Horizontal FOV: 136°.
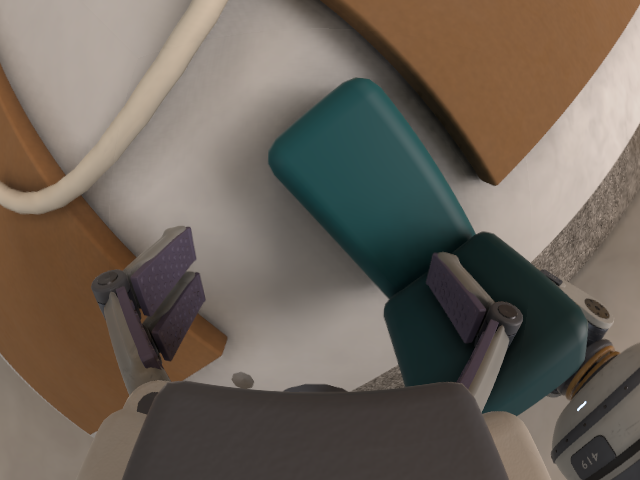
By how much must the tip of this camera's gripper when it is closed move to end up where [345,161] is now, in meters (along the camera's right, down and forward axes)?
(0.016, -0.055, 0.003)

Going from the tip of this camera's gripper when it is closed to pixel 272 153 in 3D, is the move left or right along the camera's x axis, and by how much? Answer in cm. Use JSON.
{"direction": "left", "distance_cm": 2.3}

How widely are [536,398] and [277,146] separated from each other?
18.0cm

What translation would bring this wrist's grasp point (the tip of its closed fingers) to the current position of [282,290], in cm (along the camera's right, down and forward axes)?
(-3.1, 3.2, 10.8)

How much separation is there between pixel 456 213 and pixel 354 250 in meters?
0.07

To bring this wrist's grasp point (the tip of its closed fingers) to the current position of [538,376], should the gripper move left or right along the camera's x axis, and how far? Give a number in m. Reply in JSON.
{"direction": "right", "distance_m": 0.088}

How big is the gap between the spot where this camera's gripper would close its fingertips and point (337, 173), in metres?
0.05

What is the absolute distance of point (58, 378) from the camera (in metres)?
0.30

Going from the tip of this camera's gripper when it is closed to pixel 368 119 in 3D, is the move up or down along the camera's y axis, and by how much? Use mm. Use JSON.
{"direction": "up", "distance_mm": 75}

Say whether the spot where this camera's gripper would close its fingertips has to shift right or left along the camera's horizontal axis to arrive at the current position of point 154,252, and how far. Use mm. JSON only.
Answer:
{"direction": "left", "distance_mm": 63}

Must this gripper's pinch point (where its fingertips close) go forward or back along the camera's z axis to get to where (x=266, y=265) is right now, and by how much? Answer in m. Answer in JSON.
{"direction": "forward", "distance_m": 0.097}

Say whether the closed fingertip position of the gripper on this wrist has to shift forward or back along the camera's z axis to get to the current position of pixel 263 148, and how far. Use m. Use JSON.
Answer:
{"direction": "forward", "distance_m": 0.056}

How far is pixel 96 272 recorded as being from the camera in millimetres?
197

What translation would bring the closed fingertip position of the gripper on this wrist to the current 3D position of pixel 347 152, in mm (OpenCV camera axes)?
(17, -59, 1)

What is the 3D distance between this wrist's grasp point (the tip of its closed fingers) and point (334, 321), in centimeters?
14.2

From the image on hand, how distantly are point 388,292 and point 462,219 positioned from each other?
68 millimetres

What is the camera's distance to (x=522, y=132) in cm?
15.7

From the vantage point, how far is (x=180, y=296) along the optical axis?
0.366 feet

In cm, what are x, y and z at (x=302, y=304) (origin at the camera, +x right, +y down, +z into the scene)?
(-1.6, 6.0, 24.7)

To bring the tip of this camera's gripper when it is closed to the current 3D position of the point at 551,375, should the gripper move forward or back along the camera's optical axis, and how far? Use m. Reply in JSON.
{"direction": "back", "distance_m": 0.062}
